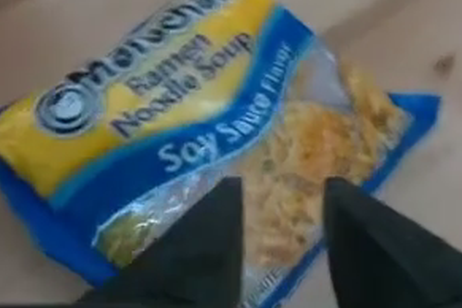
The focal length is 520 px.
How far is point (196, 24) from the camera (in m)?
0.201
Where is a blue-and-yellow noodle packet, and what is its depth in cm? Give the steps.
Position in the image: (221, 96)
Opposite edges: (80, 274), (292, 16)
Size in the image = √((292 - 80)² + (274 - 16)²) = 334 px
Physical size ≈ 12.7 cm
Depth = focal length · physical size / size in the image = 520 · 12.7 / 334 = 19.8 cm
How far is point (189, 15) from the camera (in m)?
0.204
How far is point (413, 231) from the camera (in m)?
0.079
